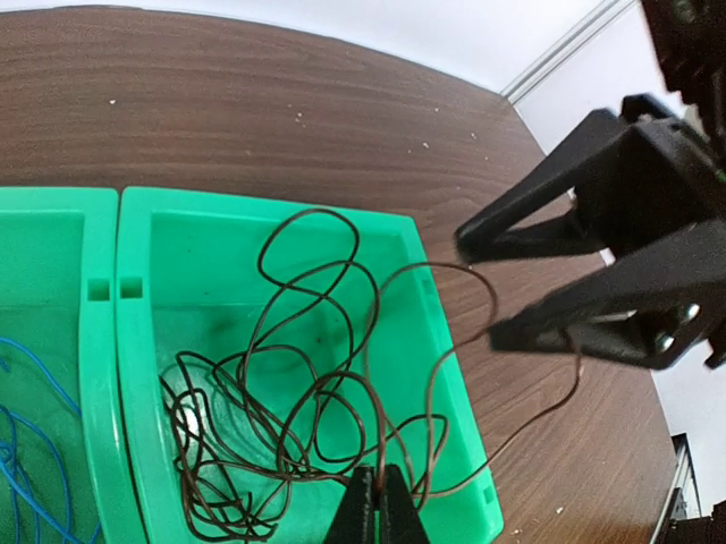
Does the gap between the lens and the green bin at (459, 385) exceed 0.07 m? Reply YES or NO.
YES
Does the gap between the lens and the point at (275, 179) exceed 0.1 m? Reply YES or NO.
YES
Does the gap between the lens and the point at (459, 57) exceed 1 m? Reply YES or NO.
NO
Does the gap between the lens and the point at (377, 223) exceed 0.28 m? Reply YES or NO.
NO
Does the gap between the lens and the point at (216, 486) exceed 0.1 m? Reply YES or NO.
YES
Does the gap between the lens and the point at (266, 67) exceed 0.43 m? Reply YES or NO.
NO
